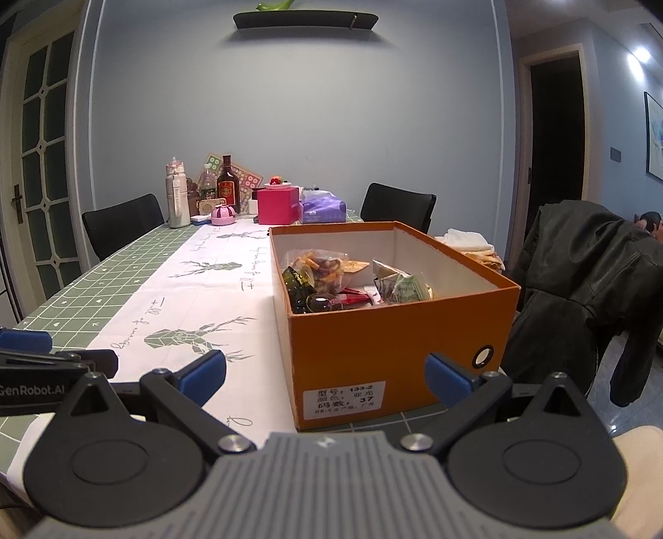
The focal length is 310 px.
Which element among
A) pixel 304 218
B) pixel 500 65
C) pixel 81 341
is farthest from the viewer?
pixel 500 65

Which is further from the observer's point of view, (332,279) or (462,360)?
(332,279)

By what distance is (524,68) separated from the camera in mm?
1875

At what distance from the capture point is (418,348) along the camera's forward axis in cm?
23.7

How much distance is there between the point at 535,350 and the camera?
0.581 m

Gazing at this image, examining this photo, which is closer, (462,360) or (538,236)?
(462,360)

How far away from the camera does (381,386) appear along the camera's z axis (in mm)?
244

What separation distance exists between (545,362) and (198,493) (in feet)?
2.457

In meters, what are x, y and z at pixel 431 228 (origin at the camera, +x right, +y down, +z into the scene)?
(0.495, -0.245, 1.411)

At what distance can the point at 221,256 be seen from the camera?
0.704 metres

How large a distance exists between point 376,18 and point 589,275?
1185 mm

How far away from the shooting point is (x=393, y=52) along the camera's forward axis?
1.082 meters

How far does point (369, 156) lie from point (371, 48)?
1.678 feet

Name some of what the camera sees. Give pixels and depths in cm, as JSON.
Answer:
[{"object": "orange shoebox", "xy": [394, 344], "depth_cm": 23.0}, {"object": "dark jacket", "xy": [588, 285], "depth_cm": 49.6}]

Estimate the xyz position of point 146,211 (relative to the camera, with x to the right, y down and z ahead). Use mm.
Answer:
(-702, -265, 1043)

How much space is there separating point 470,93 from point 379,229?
47.59 inches

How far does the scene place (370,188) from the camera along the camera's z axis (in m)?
1.144

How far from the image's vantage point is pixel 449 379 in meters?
0.104
